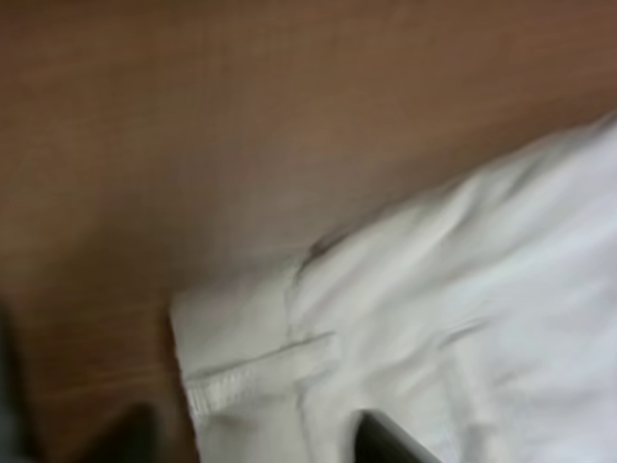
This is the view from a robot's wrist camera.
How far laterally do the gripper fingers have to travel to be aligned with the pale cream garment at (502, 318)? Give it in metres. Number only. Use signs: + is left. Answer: -0.097
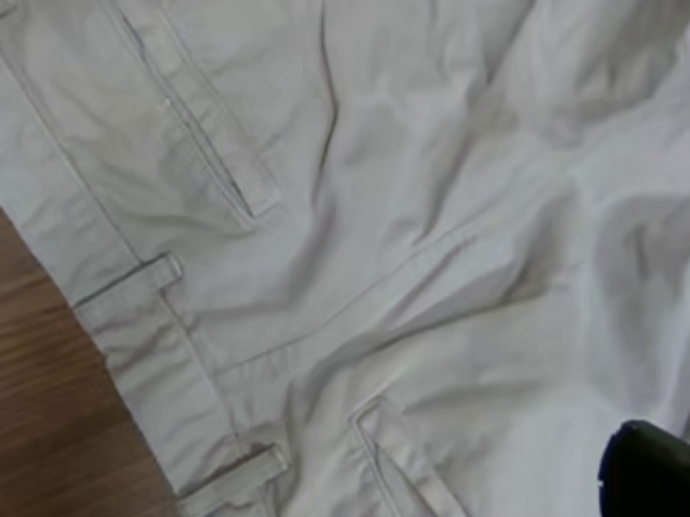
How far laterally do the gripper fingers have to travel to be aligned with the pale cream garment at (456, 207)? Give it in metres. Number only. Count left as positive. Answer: -0.087
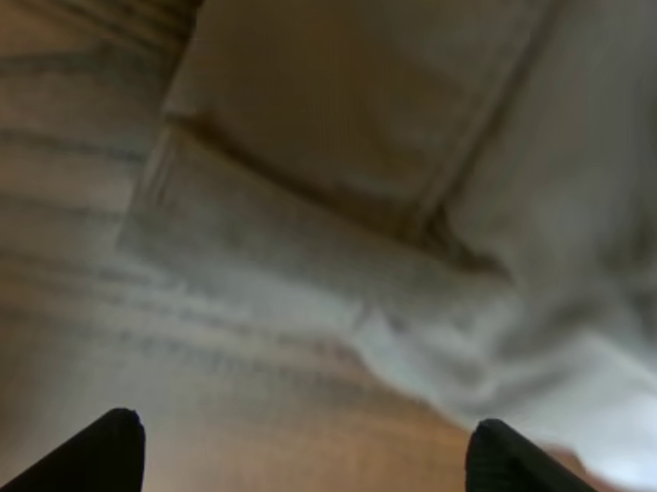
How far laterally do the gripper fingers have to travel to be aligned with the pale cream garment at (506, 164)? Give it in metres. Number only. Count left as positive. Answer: -0.036
